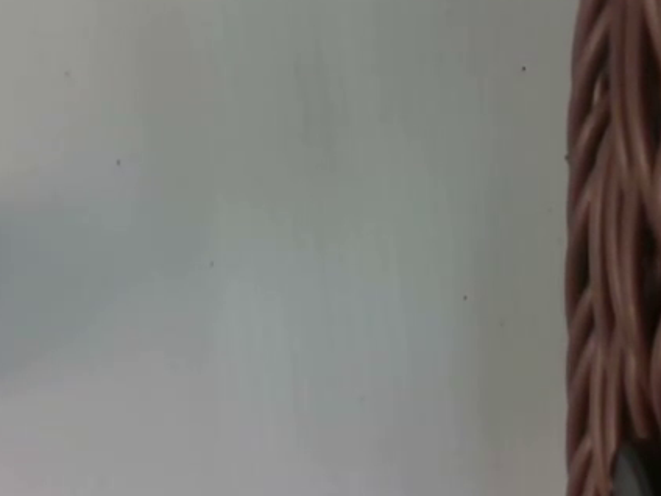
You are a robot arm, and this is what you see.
For this image, determine the depth of the spot at pixel column 335, row 370. Answer: about 24.7 cm
How far off is the spot at pixel column 298, row 314 from whoever took this picture? Answer: about 24.0 cm
For this image, determine the depth of the spot at pixel column 371, row 326. Answer: about 24.9 cm
Please compute the straight-line distance between the spot at pixel column 298, row 314 and the spot at pixel column 120, row 197. Answer: about 5.3 cm
If I drew a straight line from the spot at pixel column 335, row 370 to the spot at pixel column 371, row 326, how long would it be? Answer: about 1.5 cm
Camera distance of the spot at pixel column 120, row 197? Answer: about 21.7 cm
